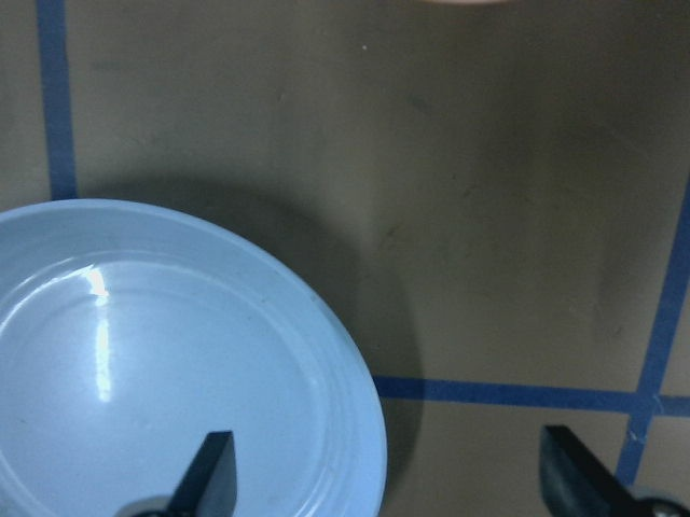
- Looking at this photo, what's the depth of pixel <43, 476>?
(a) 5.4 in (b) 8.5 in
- (b) 8.5 in
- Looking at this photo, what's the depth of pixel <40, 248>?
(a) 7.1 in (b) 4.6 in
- (a) 7.1 in
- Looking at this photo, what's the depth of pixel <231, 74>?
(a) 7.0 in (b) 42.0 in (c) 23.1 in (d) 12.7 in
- (a) 7.0 in
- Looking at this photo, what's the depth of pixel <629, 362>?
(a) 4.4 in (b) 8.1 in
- (b) 8.1 in
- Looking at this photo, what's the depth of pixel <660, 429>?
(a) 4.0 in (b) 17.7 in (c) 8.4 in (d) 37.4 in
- (c) 8.4 in
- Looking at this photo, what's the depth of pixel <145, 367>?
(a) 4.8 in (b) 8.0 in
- (b) 8.0 in
